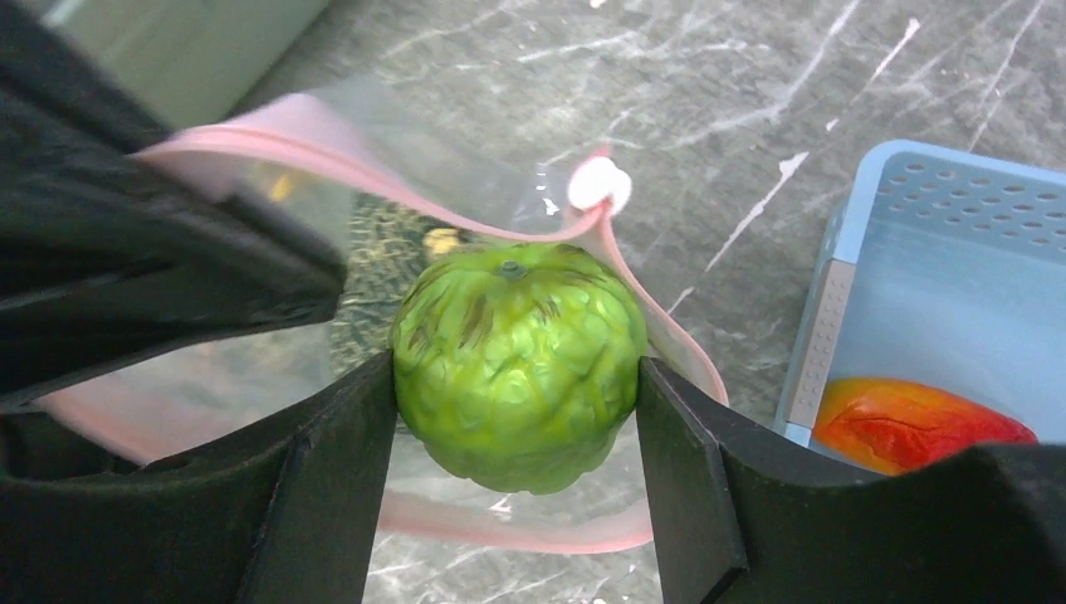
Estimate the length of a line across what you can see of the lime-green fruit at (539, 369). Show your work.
Physical size ≈ 6.0 cm
Edges: (395, 369), (636, 369)
Size in pixels = 636 - 395 = 241 px
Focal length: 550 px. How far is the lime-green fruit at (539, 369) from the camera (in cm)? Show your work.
Depth = focal length * physical size / size in pixels = 550 * 6.0 / 241 = 13.7 cm
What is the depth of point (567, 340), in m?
0.129
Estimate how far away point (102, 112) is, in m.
0.074
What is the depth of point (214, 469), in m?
0.073
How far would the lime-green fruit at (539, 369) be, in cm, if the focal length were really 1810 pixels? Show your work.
Depth = focal length * physical size / size in pixels = 1810 * 6.0 / 241 = 45.1 cm
